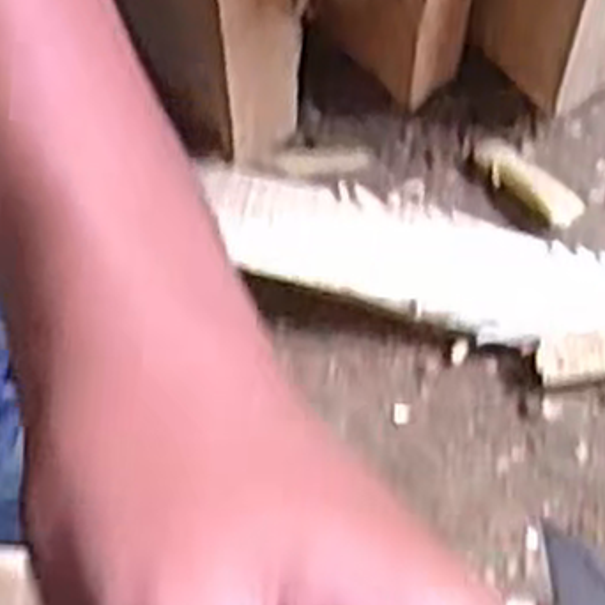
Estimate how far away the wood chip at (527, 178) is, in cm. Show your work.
Edges: (472, 144), (576, 223)
Physical size: about 5.1 cm
Size in the image = sqrt((576 - 472)^2 + (223 - 144)^2) = 131 px
Focal length: about 1400 px
Depth = focal length * physical size / size in the image = 1400 * 5.1 / 131 = 54.5 cm
